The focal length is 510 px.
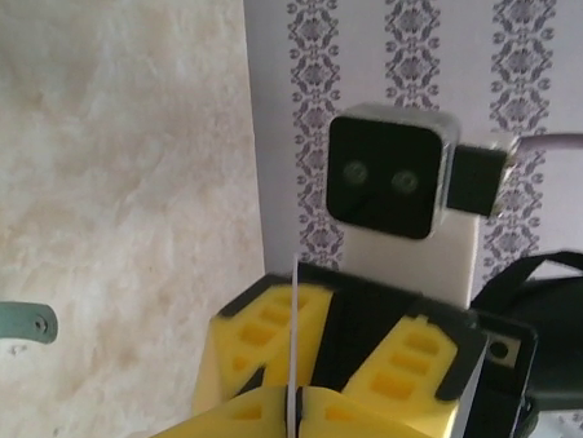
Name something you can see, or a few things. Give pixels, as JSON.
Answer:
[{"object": "card", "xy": [294, 341]}]

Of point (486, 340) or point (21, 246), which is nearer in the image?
point (486, 340)

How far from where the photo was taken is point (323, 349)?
0.177 meters

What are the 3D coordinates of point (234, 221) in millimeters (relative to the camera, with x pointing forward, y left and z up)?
(623, 69, -3)

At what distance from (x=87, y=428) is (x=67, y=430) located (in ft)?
0.069

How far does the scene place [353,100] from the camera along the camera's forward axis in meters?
0.704

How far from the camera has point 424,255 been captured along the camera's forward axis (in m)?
0.185

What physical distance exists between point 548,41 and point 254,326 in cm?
62.5

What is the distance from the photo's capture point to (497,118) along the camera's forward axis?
658 millimetres

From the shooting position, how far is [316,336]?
16.6 centimetres

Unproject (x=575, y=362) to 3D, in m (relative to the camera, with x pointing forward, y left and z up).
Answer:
(0.217, -0.123, -0.062)

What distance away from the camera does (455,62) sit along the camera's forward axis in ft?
2.153

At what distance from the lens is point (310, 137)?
73.2 centimetres

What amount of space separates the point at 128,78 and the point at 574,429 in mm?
416

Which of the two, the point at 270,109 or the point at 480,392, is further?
the point at 270,109

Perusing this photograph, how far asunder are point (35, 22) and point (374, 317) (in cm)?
27.9

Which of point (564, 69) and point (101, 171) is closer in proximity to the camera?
point (101, 171)

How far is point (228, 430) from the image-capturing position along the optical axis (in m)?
0.073
